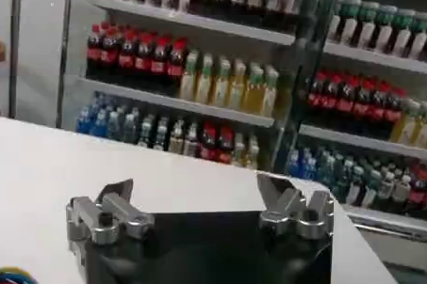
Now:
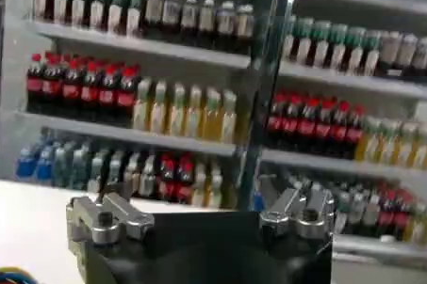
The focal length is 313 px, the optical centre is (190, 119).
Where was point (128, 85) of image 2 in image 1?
[178, 57]
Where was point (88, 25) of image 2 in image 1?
[143, 0]
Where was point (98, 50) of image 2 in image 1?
[151, 23]
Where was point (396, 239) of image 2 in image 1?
[422, 219]
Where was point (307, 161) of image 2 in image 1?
[343, 137]
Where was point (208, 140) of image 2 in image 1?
[249, 112]
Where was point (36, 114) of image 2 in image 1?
[94, 80]
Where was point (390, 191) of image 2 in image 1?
[423, 172]
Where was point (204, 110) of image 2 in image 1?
[246, 84]
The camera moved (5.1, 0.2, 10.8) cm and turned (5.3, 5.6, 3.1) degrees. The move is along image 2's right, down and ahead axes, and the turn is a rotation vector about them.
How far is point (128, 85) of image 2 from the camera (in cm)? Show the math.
Match in image 1: (178, 57)
Lens distortion: small
With the camera's turn undone = (178, 57) rotated by (-5.3, -5.6, -3.1) degrees = (145, 88)
Shift in x = 145 - 128 = 17 px
Pixels from centre = 145 - 190 = -45 px
Depth = (focal length * move right - pixels from centre * move ahead) / shift = (313 * 5.1 - (-45) * 10.8) / 17 = (1596.3 - (-486)) / 17 = 2082.3 / 17 = 122.5 cm
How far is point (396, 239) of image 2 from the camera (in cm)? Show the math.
Match in image 1: (422, 219)
Lens distortion: small
With the camera's turn undone = (422, 219) rotated by (-5.3, -5.6, -3.1) degrees = (389, 233)
Shift in x = 389 - 396 = -7 px, too small to triangulate
Depth by eye ≈ 138.4 cm
